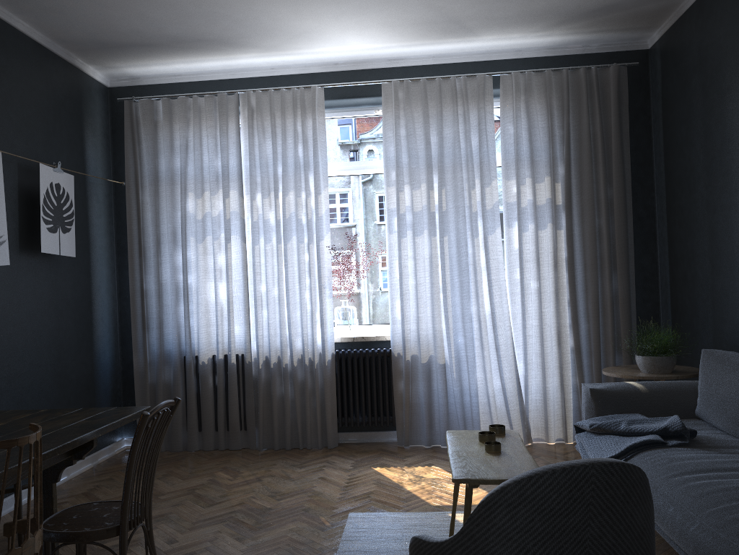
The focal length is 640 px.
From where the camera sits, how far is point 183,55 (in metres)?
4.76

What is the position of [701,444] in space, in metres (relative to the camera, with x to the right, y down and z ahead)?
(1.53, 0.72, 2.94)

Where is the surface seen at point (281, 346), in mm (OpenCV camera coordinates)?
(-680, 452, 4925)

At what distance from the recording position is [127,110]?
503cm

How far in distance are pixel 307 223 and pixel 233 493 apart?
6.66 feet

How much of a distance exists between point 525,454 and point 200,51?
3.75 m

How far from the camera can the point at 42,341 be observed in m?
4.18

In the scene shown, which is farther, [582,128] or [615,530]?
[582,128]

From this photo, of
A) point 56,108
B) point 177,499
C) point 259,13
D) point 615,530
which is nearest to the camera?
point 615,530

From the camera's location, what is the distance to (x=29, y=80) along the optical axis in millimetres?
4162

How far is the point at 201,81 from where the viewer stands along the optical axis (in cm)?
518

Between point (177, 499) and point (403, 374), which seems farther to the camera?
point (403, 374)

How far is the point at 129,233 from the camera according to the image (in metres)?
5.03

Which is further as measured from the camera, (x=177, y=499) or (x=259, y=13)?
(x=259, y=13)

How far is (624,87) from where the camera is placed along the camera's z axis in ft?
15.6

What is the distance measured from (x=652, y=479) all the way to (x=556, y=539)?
1.50m

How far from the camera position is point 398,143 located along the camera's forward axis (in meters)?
4.83

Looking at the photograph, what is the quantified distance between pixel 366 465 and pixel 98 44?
347 cm

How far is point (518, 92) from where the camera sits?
476 cm

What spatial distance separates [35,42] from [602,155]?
4.01 m

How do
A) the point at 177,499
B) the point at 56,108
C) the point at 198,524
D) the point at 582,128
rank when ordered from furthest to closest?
the point at 582,128 → the point at 56,108 → the point at 177,499 → the point at 198,524

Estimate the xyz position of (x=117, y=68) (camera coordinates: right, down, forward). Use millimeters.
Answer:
(-1956, -1699, 4962)

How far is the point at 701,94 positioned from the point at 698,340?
158 centimetres
